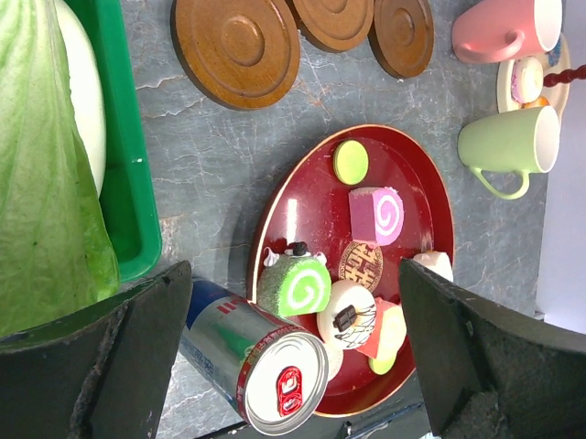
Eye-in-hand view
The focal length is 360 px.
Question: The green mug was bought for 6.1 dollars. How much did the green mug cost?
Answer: 6.1 dollars

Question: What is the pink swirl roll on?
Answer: The round red tray

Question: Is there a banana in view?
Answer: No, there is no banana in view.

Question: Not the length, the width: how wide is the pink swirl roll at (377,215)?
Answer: I'd put it at 0.057 m.

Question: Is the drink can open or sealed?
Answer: Sealed

